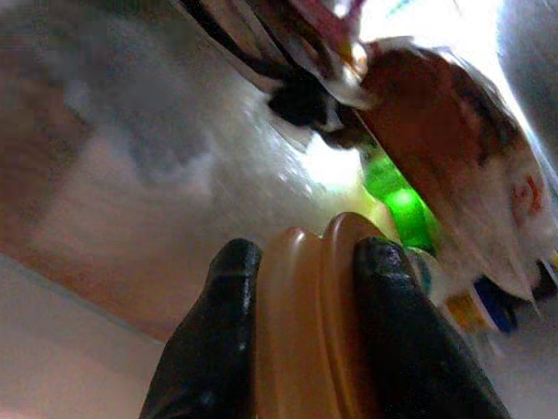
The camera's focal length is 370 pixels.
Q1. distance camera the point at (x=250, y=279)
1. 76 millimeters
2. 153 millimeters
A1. 1.

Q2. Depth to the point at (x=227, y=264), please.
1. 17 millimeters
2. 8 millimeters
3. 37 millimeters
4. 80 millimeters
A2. 4.

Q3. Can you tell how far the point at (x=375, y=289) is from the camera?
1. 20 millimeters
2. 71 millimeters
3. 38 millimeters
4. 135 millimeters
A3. 2.

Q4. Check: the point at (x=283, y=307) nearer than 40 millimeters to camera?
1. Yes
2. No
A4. 2.

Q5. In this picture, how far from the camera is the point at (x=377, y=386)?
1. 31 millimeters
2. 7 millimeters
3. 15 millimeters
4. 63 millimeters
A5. 4.

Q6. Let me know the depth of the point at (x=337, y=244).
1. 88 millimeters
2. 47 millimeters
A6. 1.

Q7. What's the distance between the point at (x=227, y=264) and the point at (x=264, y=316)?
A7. 14 millimeters

